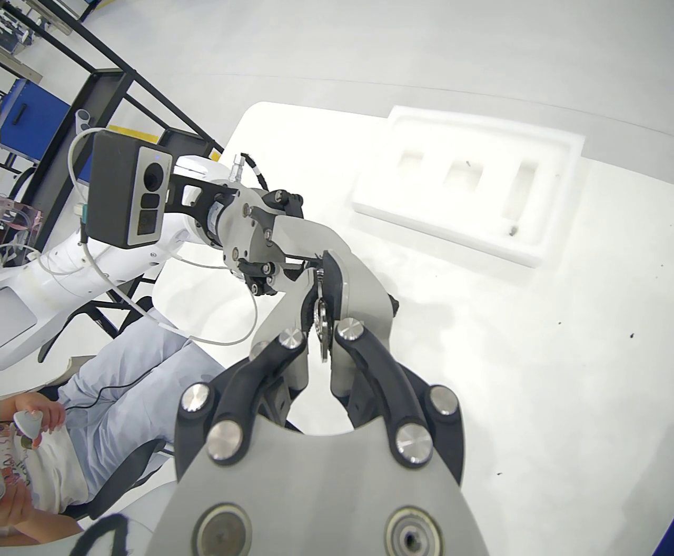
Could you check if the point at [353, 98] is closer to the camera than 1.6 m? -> Yes.
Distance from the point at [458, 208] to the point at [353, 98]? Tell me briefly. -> Roughly 1.22 m.
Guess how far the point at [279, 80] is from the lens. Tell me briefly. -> I'd estimate 1.53 m.
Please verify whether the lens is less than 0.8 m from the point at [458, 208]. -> Yes.
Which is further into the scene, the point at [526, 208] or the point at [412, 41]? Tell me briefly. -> I think the point at [412, 41].
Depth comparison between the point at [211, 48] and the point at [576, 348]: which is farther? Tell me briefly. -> I think the point at [211, 48].
